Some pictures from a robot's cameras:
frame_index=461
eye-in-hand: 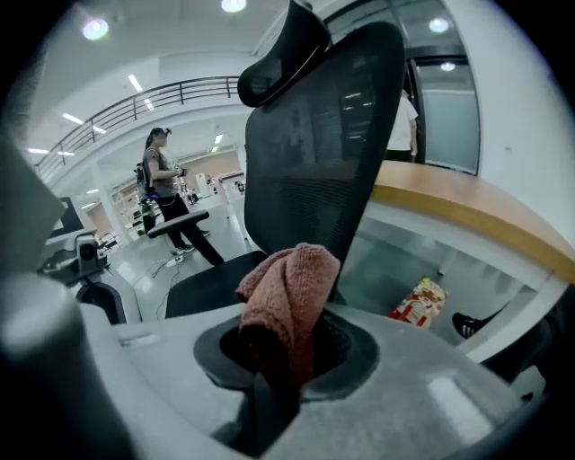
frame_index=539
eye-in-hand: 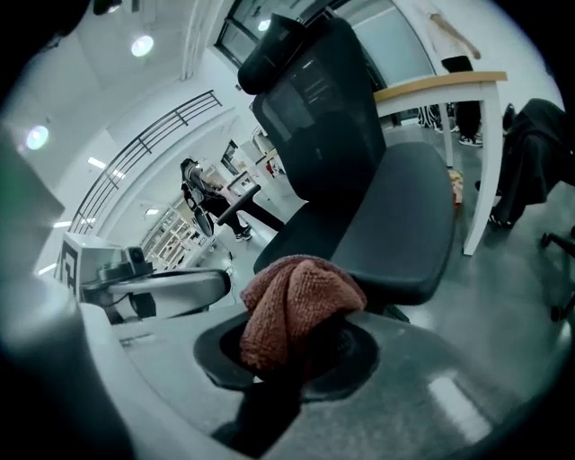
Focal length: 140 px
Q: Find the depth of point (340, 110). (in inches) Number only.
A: 11.4
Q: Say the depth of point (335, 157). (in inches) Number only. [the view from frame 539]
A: 15.8
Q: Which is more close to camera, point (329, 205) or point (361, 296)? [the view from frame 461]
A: point (329, 205)
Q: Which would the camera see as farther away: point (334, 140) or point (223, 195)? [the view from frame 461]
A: point (223, 195)
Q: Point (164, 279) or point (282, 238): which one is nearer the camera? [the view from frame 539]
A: point (164, 279)
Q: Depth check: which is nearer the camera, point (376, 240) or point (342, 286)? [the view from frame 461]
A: point (342, 286)
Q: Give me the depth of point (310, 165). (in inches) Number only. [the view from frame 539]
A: 19.4
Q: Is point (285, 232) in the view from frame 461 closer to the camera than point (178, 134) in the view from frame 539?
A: yes
